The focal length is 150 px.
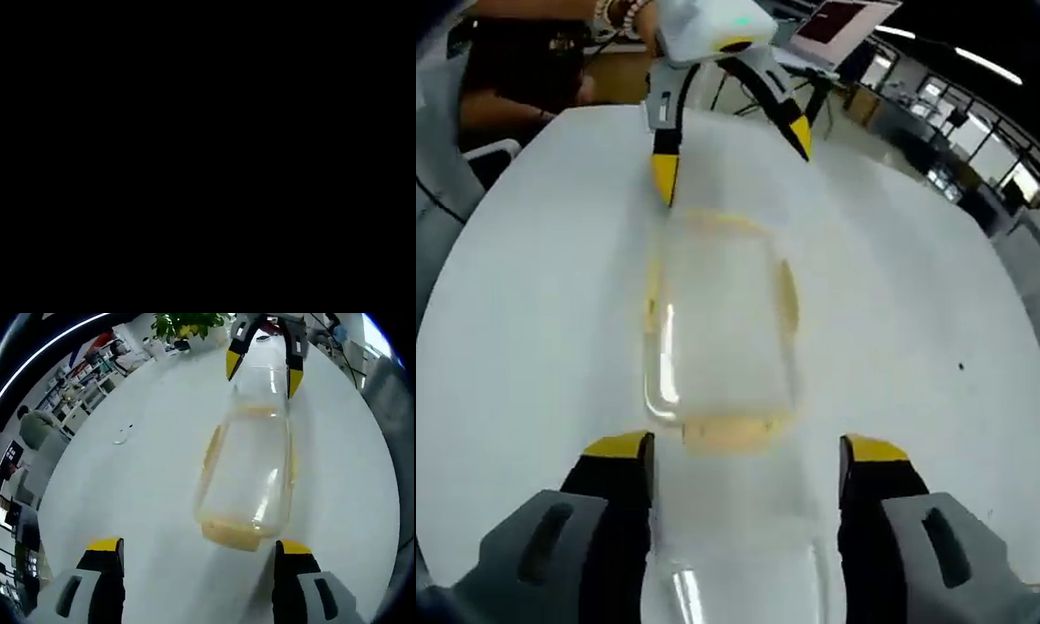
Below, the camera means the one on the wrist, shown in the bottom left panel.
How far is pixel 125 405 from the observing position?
44.5 cm

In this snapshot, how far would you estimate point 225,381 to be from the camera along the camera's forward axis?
314 mm

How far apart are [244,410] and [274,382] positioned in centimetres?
12.6

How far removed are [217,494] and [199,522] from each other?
4.0 cm

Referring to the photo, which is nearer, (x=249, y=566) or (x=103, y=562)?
(x=103, y=562)

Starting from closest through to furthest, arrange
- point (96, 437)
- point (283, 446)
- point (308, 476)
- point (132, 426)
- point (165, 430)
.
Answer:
point (308, 476) < point (283, 446) < point (165, 430) < point (132, 426) < point (96, 437)

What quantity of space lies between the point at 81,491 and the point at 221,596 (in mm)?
374

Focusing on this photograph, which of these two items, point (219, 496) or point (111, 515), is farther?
point (111, 515)

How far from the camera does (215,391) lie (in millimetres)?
298

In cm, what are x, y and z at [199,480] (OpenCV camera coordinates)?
(-1.1, 1.6, 19.4)

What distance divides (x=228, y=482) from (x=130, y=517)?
150 mm

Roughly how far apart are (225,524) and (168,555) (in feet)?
0.258

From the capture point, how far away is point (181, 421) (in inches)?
10.69

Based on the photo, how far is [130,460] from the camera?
0.852 ft

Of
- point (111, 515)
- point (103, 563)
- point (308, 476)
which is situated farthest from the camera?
point (111, 515)

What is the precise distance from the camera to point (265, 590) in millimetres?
104

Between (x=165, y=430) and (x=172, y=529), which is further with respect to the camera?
(x=165, y=430)

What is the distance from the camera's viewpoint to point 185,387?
34.9 cm

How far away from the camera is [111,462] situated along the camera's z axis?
280 millimetres

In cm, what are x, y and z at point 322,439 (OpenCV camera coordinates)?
(17.3, -4.5, 16.9)

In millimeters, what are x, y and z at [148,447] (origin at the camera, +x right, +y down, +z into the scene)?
(-108, -40, 262)

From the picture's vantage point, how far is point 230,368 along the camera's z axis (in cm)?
18.0

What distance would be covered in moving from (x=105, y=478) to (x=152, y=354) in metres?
0.812
